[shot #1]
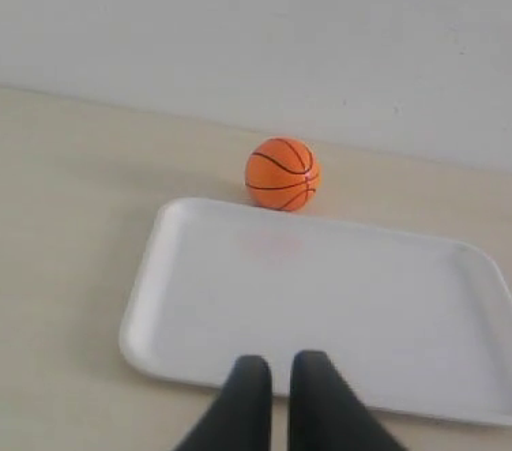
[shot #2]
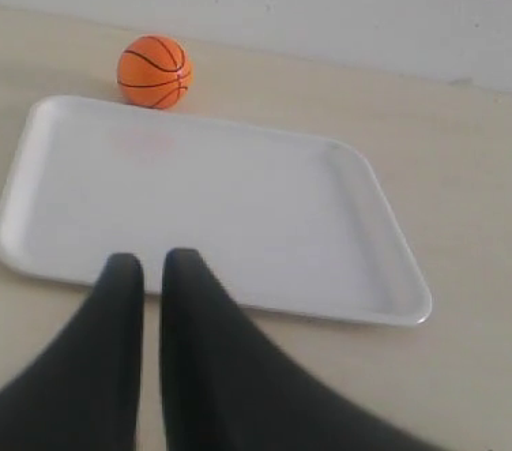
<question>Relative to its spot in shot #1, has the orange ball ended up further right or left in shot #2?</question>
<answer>Left</answer>
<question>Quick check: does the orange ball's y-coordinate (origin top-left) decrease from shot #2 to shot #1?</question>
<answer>No</answer>
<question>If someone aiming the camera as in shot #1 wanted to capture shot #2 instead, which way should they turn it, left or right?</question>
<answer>Right</answer>
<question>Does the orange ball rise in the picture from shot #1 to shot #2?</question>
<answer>Yes</answer>
